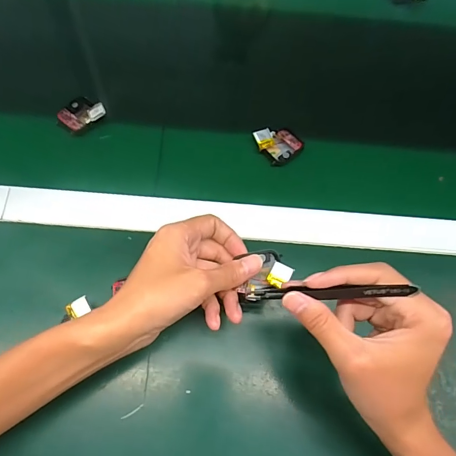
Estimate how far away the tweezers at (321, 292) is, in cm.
26.0
